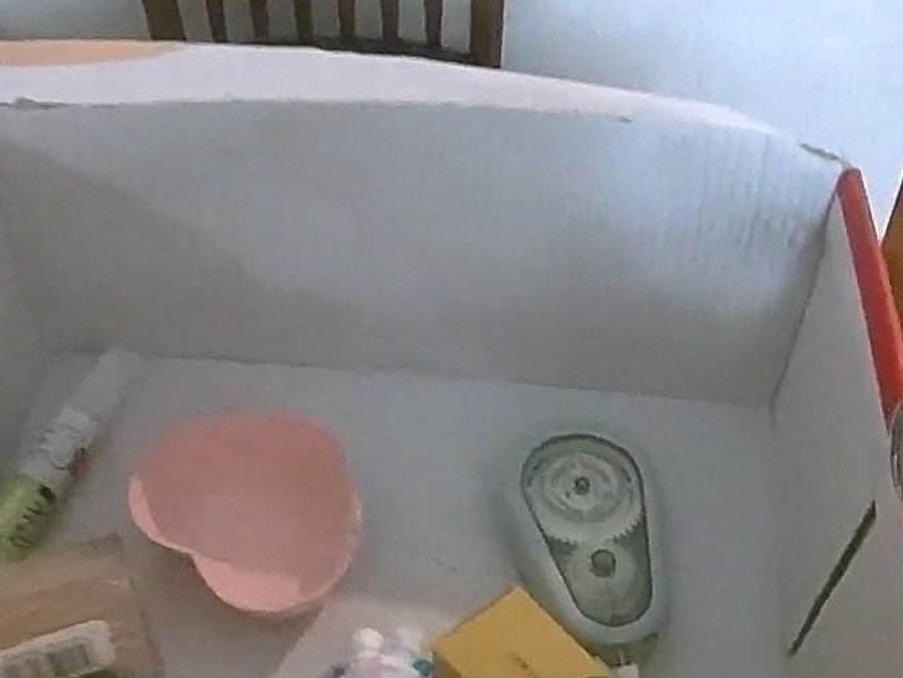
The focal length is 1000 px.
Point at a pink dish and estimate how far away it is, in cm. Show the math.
Location: (250, 493)
Edge pixels: (198, 571), (322, 425)
Apparent span = sqrt((322 - 198)^2 + (571 - 425)^2) = 192 px
True span ≈ 6.1 cm
Depth = focal length * true span / apparent span = 1000 * 6.1 / 192 = 31.8 cm
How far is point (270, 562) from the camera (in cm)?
28.8
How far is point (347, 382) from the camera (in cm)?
35.7
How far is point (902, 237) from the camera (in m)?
1.520
